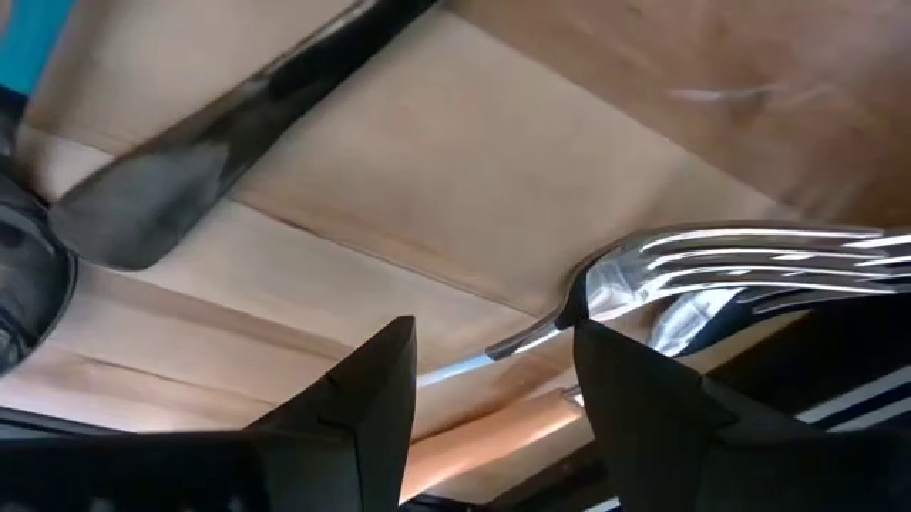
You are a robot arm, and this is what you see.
**Question:** If one person said the fork at (x=665, y=262) is left of the teal handle at (x=36, y=41) and another said the teal handle at (x=36, y=41) is left of the fork at (x=665, y=262), which claim would be right, the second claim or the first claim?
**Answer:** the second claim

**Question:** Leaving out the nearer of the fork at (x=665, y=262) and the teal handle at (x=36, y=41) to the camera, is the fork at (x=665, y=262) the one left?
**Answer:** yes

**Question:** Which edge should a side-to-side scan start from, left or right, if the fork at (x=665, y=262) is meant to come ahead of the teal handle at (x=36, y=41)?
**Answer:** right

